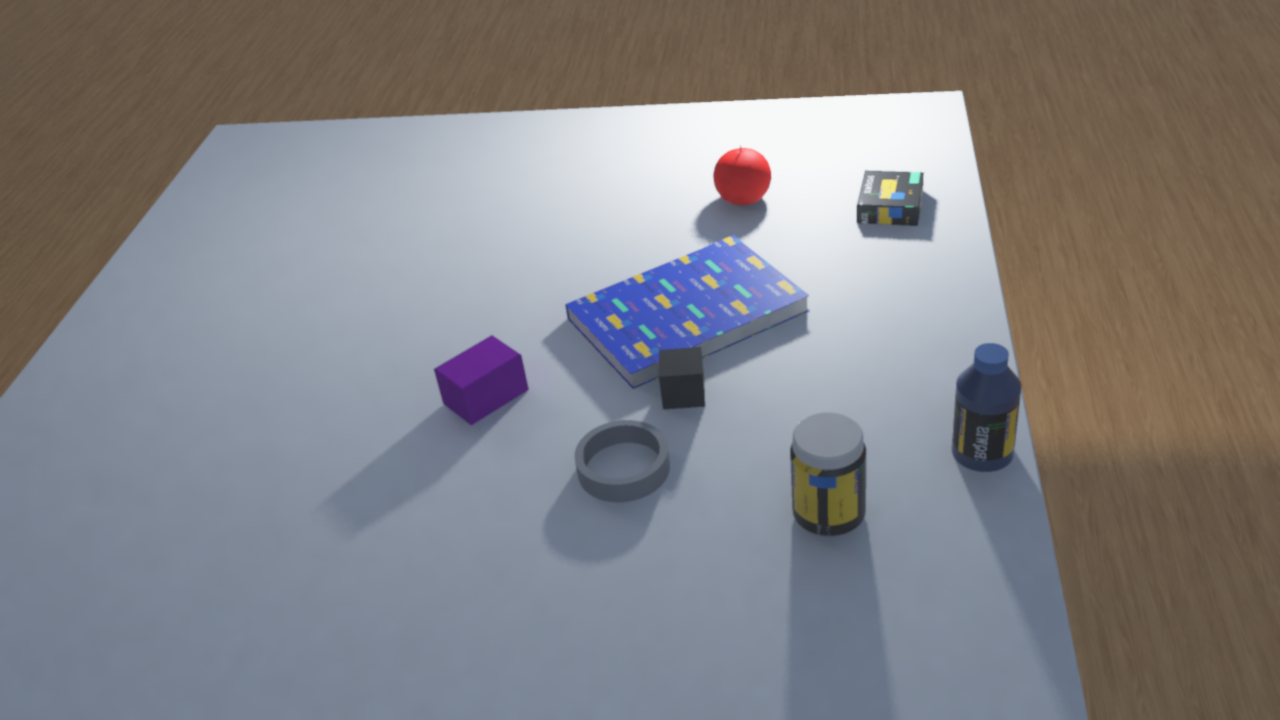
direct distance the book @ (686, 308)–the spot at pixel (616, 331) - 8 centimetres
camera depth of the book @ (686, 308) - 137 centimetres
the block @ (481, 379)–the jar @ (828, 474) distance - 39 centimetres
closer: the jar @ (828, 474) or the spot at pixel (1199, 663) - the jar @ (828, 474)
the spot at pixel (1199, 663) / the spot at pixel (1209, 301) distance - 99 centimetres
the block @ (481, 379) depth value - 126 centimetres
the spot at pixel (640, 298)/the spot at pixel (998, 431) closer to camera - the spot at pixel (998, 431)
the spot at pixel (648, 359) camera depth - 130 centimetres
